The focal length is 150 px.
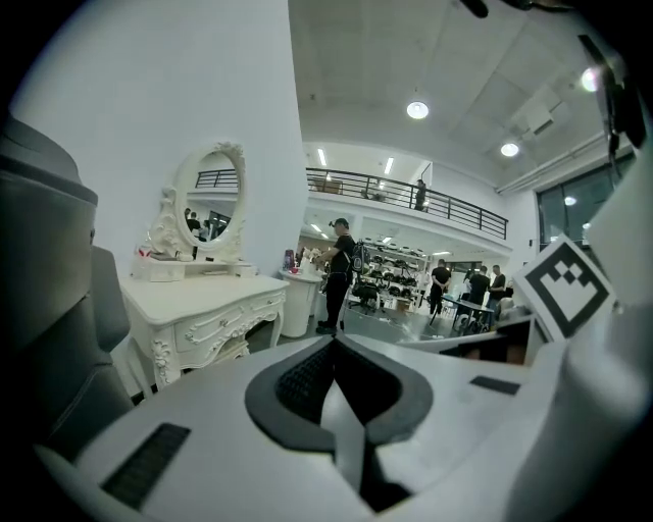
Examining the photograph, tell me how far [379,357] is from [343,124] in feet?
18.322

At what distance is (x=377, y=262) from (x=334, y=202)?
2.041 m

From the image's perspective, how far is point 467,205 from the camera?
146.40 inches

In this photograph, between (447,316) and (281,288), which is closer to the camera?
(281,288)

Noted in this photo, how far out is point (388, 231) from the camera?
413.3cm

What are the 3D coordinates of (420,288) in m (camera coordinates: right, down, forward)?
(2.604, 0.800, 3.941)

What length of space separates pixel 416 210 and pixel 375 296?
8.479 feet

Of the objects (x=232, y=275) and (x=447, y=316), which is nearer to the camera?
(x=232, y=275)

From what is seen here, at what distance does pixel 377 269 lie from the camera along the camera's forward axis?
395.9cm

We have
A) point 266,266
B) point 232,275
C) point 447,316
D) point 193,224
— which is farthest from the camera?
point 447,316

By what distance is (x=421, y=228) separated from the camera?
379.5 cm

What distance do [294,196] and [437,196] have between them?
4477 mm

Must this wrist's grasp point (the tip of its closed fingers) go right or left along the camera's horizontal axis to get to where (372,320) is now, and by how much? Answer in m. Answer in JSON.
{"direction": "right", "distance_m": 0.878}

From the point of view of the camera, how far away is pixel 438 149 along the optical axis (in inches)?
141.00

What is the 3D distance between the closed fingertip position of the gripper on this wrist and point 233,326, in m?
0.728

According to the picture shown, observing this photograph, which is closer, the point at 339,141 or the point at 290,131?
the point at 290,131

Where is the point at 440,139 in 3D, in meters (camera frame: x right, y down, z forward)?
(3.445, -3.738, 3.393)

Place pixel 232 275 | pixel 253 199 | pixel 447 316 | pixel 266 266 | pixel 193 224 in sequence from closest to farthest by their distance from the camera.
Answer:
pixel 193 224 < pixel 232 275 < pixel 253 199 < pixel 266 266 < pixel 447 316

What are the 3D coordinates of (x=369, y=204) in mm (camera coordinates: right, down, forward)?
(1109, -1497, 3941)

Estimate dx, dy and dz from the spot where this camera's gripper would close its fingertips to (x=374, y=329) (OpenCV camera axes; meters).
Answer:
(0.797, 1.169, 2.377)

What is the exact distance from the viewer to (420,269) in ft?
13.411

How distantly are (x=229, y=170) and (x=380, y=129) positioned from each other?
192.06 inches

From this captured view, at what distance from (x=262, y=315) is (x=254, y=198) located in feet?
3.050

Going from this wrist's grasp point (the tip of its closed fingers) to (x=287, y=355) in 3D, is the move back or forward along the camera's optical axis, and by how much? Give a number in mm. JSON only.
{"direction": "back", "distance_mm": 33}

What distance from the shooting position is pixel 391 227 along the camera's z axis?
406.5 centimetres

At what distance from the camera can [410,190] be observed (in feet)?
13.437

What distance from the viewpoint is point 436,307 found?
142.56 inches
